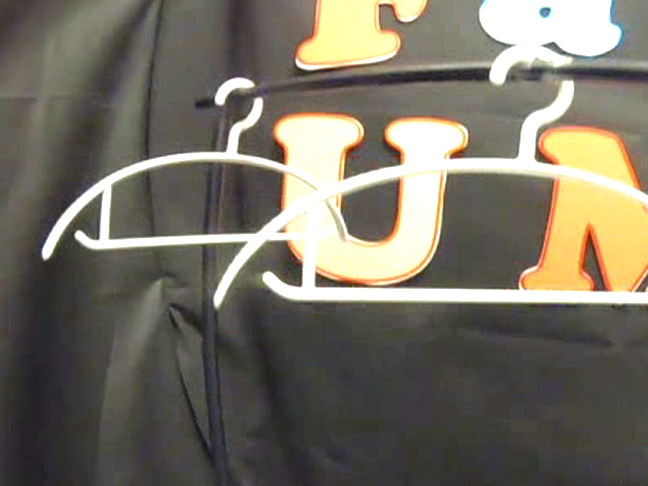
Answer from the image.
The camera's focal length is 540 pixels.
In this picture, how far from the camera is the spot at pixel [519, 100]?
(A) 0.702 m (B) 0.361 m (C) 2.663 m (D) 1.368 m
A
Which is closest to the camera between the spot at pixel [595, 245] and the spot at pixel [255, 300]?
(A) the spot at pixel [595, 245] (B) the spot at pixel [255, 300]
A
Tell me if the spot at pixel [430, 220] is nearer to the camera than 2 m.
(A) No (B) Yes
B
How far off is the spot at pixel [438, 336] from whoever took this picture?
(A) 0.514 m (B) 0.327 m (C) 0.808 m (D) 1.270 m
C
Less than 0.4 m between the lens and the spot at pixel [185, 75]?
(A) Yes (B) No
B
